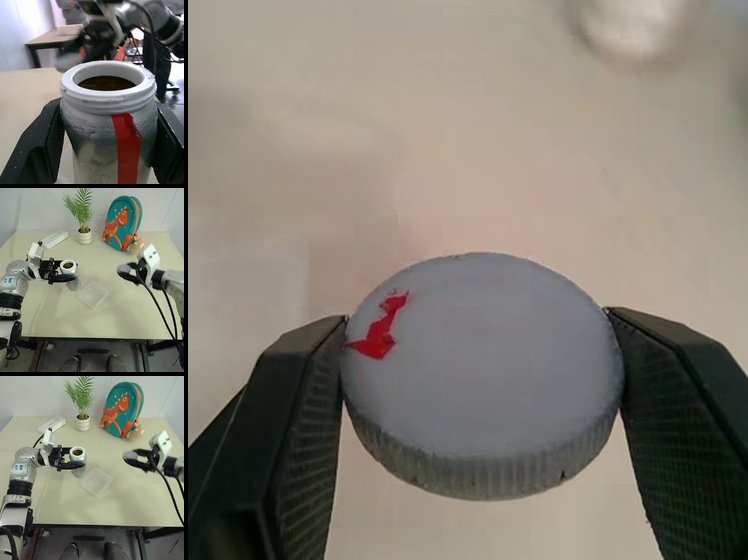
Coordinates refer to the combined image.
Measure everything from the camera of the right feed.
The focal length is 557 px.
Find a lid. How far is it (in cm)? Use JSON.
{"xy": [479, 376], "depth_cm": 8.7}
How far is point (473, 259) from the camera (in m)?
0.109
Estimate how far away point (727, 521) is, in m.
0.062
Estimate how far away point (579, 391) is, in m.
0.085
